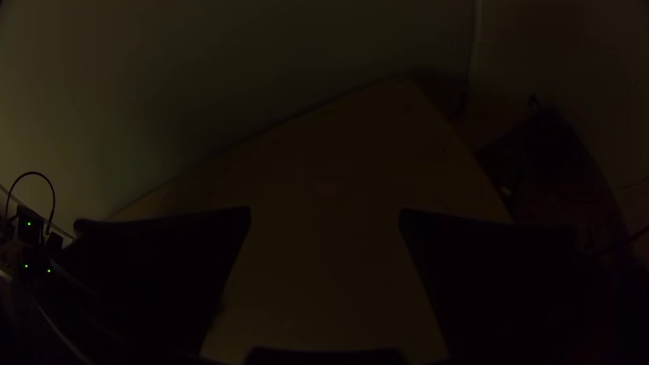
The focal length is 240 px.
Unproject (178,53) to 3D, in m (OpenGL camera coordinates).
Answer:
(-0.263, 0.220, -0.316)

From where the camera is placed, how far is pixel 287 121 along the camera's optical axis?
53.6 cm

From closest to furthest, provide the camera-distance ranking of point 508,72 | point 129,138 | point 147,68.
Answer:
point 147,68
point 129,138
point 508,72

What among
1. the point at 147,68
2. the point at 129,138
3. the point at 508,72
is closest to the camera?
the point at 147,68

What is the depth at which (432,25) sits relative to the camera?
1.365 feet

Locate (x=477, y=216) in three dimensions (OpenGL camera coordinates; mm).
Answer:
(228, -58, -301)

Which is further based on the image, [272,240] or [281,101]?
[281,101]

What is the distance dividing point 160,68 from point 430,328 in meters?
0.606

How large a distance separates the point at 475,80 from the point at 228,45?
2.304 ft

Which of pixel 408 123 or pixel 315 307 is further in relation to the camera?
pixel 408 123

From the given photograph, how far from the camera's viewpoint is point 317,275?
0.341 metres

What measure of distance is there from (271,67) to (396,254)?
0.395m

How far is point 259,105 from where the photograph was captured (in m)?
0.476

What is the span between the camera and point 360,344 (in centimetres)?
27.6

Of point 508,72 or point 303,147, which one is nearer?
point 303,147

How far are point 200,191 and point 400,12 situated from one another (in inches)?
22.96

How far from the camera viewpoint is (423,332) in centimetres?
25.9

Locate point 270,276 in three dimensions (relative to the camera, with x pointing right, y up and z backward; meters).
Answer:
(-0.087, -0.155, -0.359)

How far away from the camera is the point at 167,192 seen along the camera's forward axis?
52.6 centimetres

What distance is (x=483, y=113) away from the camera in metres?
0.755

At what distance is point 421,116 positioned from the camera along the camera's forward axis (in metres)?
0.404

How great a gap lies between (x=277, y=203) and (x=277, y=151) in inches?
4.43

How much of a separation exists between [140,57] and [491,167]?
1.451 meters
